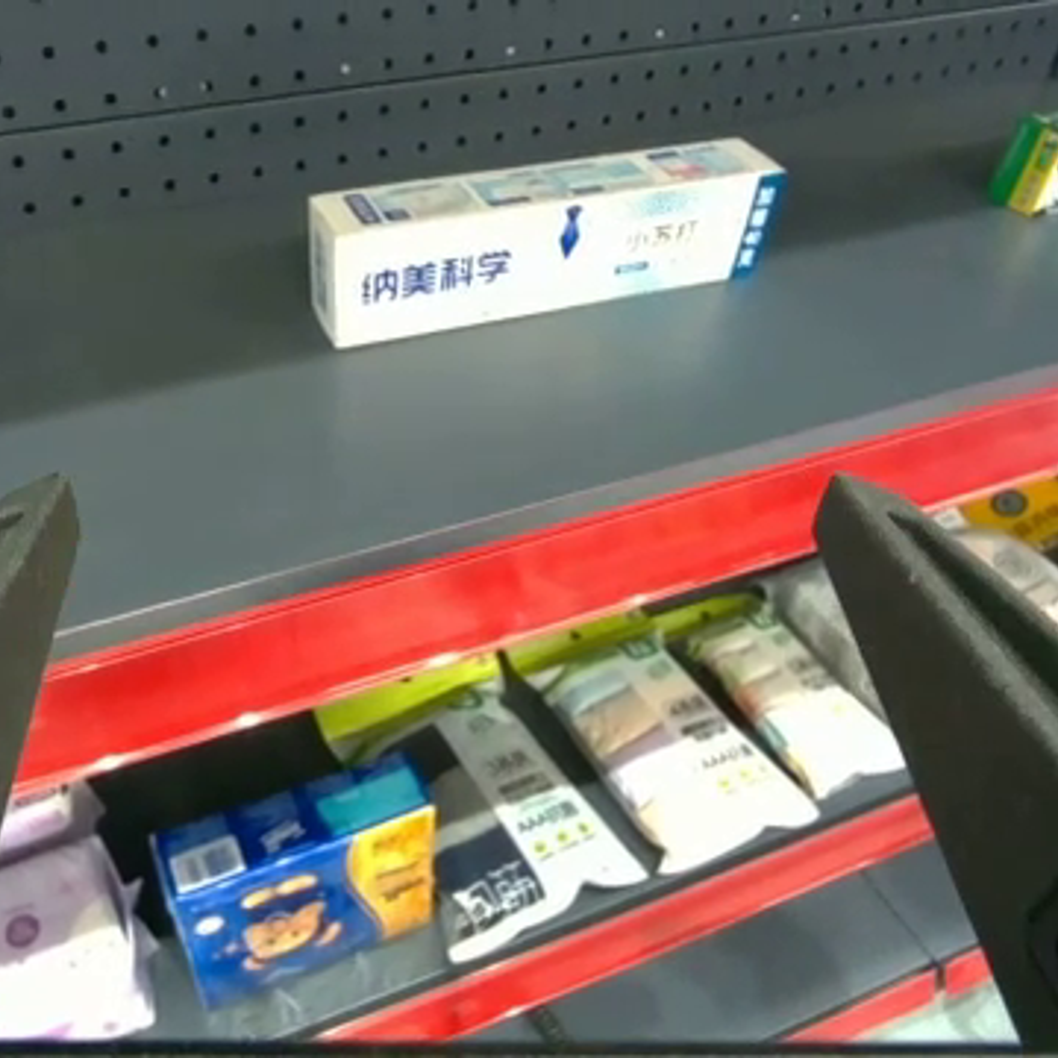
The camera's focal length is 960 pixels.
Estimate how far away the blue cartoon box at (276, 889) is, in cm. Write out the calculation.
Actual span: about 15.8 cm
Edges: (177, 923), (433, 836)
Span in pixels = sqrt((433 - 177)^2 + (923 - 836)^2) = 270 px
Distance = focal length * actual span / span in pixels = 960 * 15.8 / 270 = 56.2 cm
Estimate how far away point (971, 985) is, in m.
1.106
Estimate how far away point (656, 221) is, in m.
0.444
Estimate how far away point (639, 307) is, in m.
0.460
